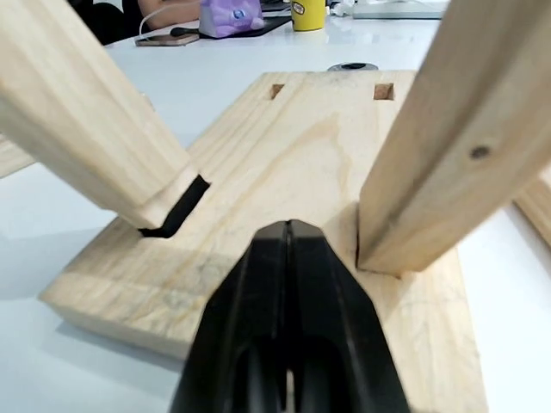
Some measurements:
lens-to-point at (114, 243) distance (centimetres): 12
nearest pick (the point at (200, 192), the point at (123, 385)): point at (123, 385)
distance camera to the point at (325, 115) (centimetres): 19
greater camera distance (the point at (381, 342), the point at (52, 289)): point at (52, 289)
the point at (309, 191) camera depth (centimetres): 13
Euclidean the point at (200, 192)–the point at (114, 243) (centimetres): 5
